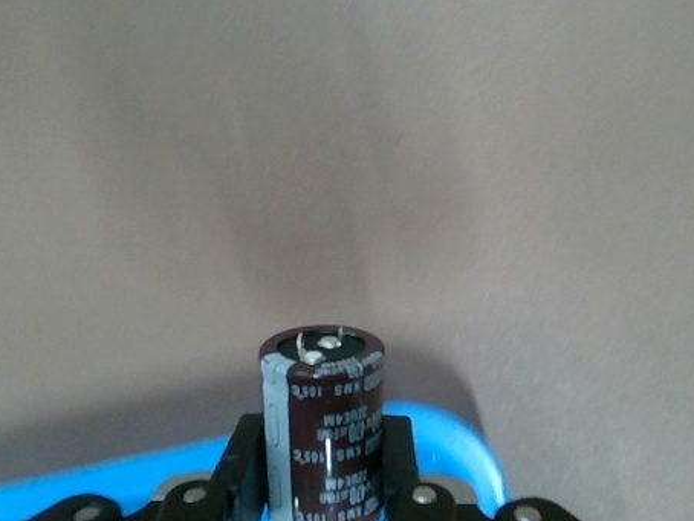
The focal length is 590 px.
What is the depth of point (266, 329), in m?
0.23
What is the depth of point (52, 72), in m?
0.23
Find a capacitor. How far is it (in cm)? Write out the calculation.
Pixel: (323, 433)
Edge pixels: (265, 436), (381, 436)
Span in pixels = 381 − 265 = 116 px
True span ≈ 2.8 cm
Distance from the camera = focal length × true span / span in pixels = 590 × 2.8 / 116 = 14.2 cm
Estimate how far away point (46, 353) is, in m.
0.24
